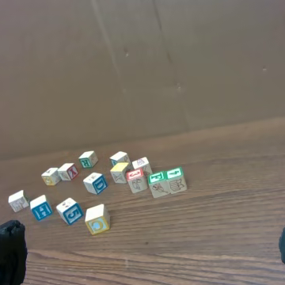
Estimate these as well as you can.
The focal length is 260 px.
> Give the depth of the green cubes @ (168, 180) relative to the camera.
0.428m.
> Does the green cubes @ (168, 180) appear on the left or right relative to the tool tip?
Right.
